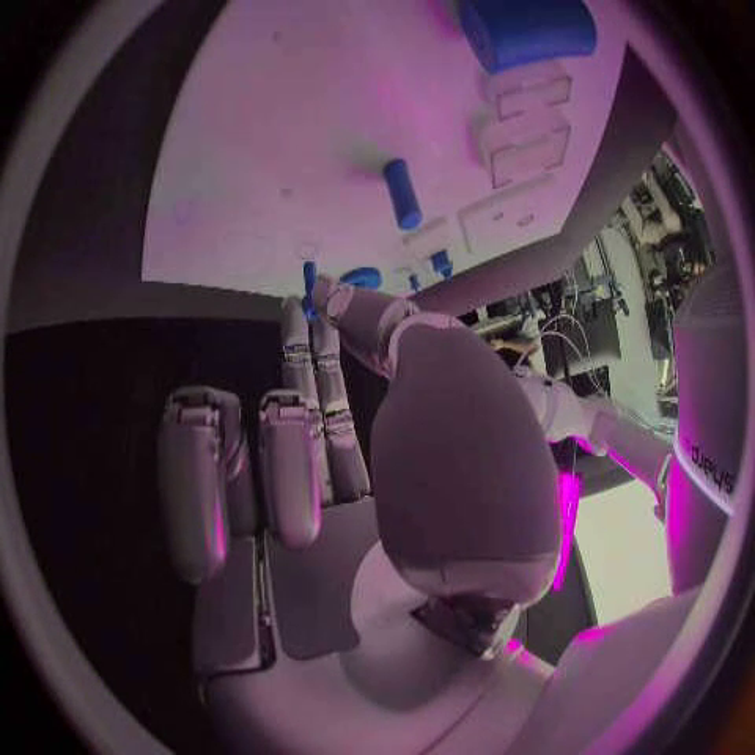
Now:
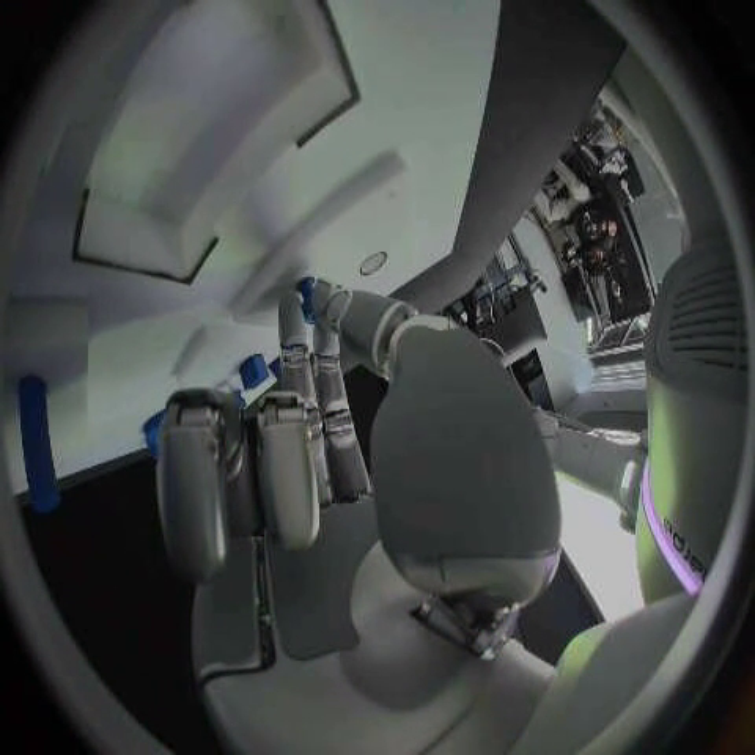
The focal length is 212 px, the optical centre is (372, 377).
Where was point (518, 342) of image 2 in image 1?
[594, 352]
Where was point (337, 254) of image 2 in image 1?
[517, 206]
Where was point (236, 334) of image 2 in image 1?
[453, 227]
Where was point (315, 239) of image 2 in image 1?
[516, 195]
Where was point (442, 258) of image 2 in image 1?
[550, 236]
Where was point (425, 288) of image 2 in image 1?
[534, 256]
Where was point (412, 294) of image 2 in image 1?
[525, 257]
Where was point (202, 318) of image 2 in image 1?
[454, 206]
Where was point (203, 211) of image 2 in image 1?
[513, 167]
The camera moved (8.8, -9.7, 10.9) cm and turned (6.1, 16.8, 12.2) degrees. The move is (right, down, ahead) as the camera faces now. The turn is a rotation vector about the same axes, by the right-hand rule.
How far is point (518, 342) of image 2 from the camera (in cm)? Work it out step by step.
In image 1: (594, 352)
Lens distortion: too large to triangulate
Depth ≈ 126.5 cm
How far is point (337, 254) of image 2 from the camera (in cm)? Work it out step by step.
In image 1: (517, 206)
Lens distortion: too large to triangulate
Depth ≈ 11.4 cm
